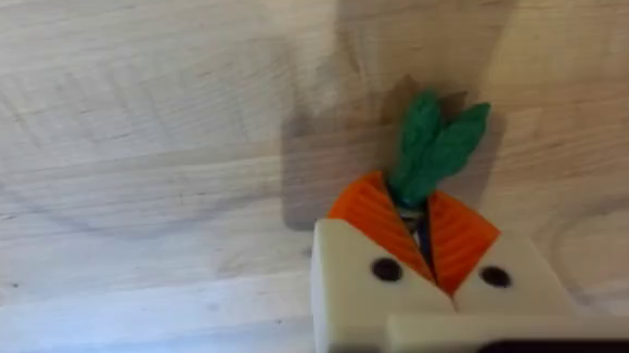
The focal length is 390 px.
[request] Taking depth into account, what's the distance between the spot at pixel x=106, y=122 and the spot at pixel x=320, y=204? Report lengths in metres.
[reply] Estimated: 0.109 m.
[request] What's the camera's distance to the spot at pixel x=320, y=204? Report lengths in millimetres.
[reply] Around 209 mm.
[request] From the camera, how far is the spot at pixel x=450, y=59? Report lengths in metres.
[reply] Depth: 0.169 m.
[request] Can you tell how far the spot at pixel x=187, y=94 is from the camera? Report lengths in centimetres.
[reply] About 16.9 cm.
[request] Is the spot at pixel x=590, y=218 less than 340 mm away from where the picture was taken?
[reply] Yes.
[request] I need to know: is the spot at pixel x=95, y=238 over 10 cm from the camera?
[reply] Yes.
